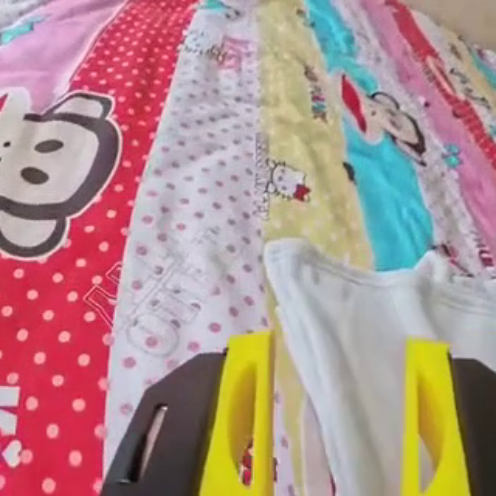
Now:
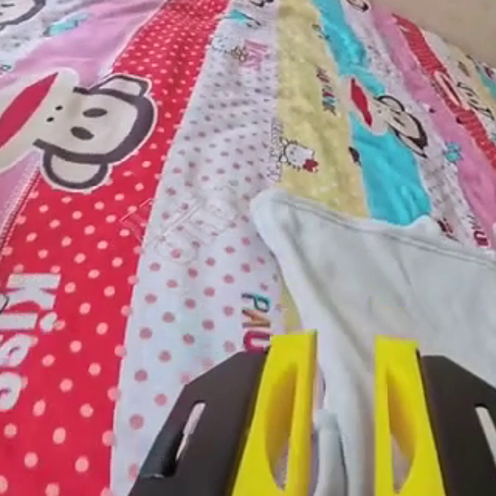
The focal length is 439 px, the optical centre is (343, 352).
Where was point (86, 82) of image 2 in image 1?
[39, 106]
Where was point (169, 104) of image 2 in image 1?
[136, 128]
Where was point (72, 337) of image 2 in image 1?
[42, 472]
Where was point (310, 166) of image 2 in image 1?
[302, 194]
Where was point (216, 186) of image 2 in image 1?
[194, 237]
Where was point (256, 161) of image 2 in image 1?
[240, 196]
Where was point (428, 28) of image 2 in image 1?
[418, 8]
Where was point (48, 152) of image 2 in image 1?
out of view
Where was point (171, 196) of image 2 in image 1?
[142, 256]
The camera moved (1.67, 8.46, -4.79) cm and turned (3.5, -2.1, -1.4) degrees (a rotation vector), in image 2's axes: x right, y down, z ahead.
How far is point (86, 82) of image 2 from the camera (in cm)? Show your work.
Same point in image 1: (39, 106)
Lens distortion: too large to triangulate
Depth ≈ 39.5 cm
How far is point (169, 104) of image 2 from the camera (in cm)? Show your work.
Same point in image 1: (136, 128)
Lens distortion: too large to triangulate
Depth ≈ 43.3 cm
